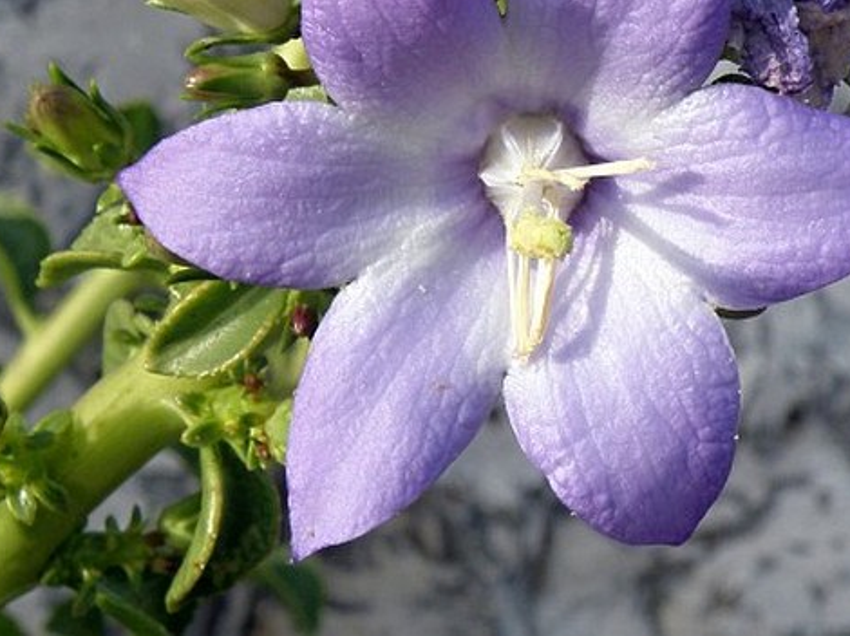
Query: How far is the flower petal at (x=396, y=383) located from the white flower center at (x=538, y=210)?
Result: About 1.2 centimeters apart.
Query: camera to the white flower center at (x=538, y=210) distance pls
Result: Looks like 14.0 centimeters.
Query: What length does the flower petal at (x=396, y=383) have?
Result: Best guess, 2.0 centimeters.
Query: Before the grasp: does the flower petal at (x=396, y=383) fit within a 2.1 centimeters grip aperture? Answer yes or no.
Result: Yes.
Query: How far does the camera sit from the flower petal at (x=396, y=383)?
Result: Depth: 13.6 centimeters.
